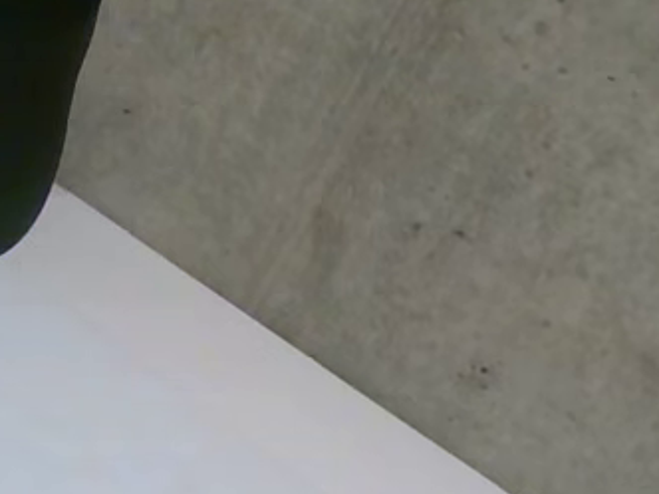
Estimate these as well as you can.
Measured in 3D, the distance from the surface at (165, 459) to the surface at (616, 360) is 35.6 cm.
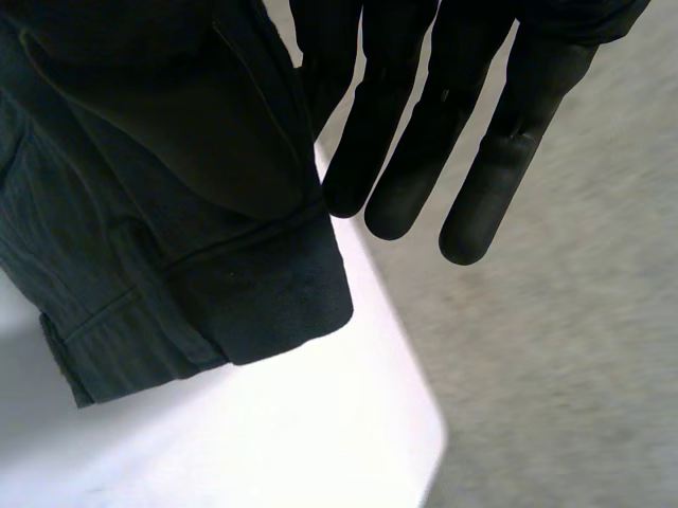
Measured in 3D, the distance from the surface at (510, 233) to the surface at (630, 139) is 20.9 cm.
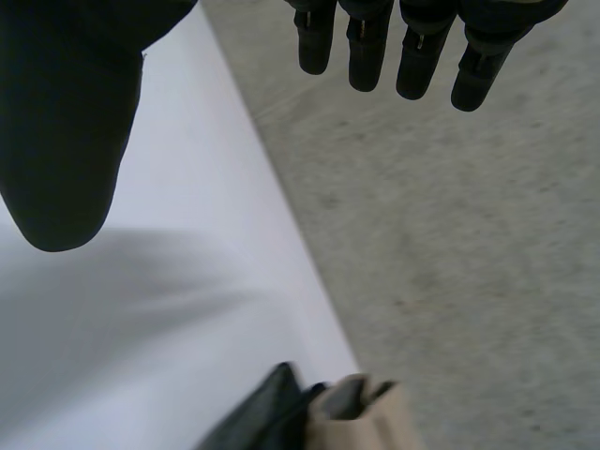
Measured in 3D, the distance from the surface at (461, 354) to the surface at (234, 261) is 39.4 cm.
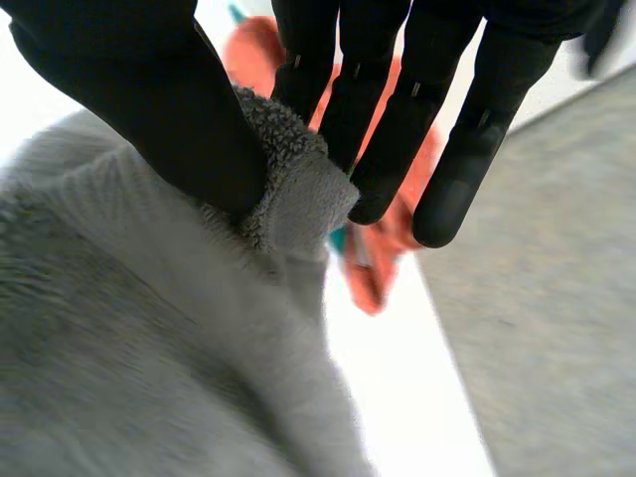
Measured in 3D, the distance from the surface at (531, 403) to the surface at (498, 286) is 18.8 cm.
